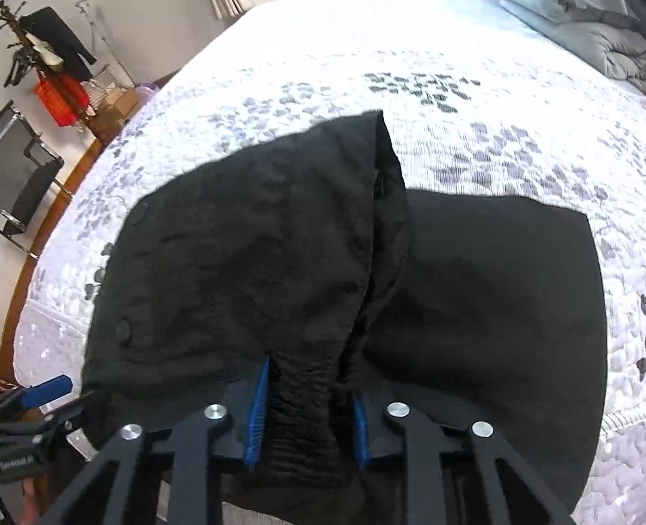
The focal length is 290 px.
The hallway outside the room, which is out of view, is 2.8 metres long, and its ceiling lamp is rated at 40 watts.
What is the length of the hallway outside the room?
The hallway outside the room is 2.8 metres long.
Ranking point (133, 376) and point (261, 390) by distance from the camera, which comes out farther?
Point (133, 376)
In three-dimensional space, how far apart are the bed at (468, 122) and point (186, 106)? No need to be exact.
466mm
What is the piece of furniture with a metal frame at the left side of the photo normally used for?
It is a chair, which is normally used for sitting.
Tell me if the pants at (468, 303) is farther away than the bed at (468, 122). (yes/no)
No
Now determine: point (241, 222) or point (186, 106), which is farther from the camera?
Point (186, 106)
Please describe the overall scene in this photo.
A folded black garment lies on a bed covered with a white bedspread that has a grey leaf pattern, and black gripper jaws with blue parts reach in from the bottom edge. In the background at the left, there are a chair with a metal frame and a stand with clothing hanging from it.
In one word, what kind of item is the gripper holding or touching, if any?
Clothing
